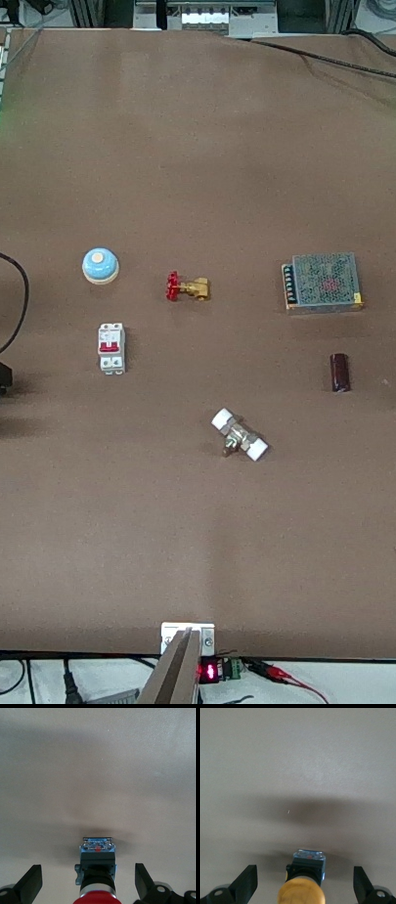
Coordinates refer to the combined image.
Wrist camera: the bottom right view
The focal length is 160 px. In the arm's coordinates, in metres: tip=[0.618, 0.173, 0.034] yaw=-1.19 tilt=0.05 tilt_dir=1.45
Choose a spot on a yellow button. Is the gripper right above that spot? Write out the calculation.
Yellow button: pixel (302, 890)
Going straight down, the gripper lands at: (306, 870)
Gap right in the picture ~ 0.001 m
Gap up in the picture ~ 0.000 m
Picture right, in the arm's axes = (cos(yaw), sin(yaw)) = (cos(-1.19), sin(-1.19)) = (0.372, -0.928)
Picture up, in the arm's axes = (-sin(yaw), cos(yaw)) = (0.928, 0.372)
Move = gap right * picture right + gap up * picture up = 0.001 * (0.372, -0.928) + 0.000 * (0.928, 0.372) = (0.000, -0.001) m
Goal = tip + move = (0.618, 0.173) + (0.000, -0.001) = (0.618, 0.172) m
Distance to move = sqrt(0.000**2 + (-0.001)**2) = 0.001 m
Lined up (within 0.02 m)? 0.001 < 0.02, so yes
